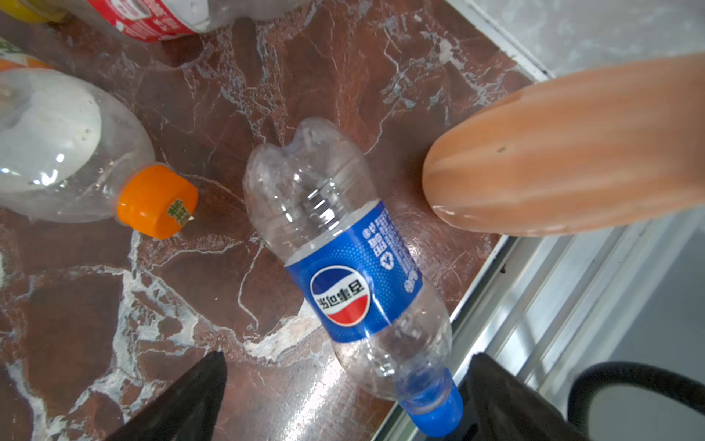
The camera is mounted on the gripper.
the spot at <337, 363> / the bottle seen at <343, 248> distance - 0.101 m
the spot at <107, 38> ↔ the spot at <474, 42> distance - 0.226 m
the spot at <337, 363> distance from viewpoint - 0.166 m
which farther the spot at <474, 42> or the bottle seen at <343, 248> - the spot at <474, 42>
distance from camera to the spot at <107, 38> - 0.145 m
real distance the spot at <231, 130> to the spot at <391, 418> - 0.208 m
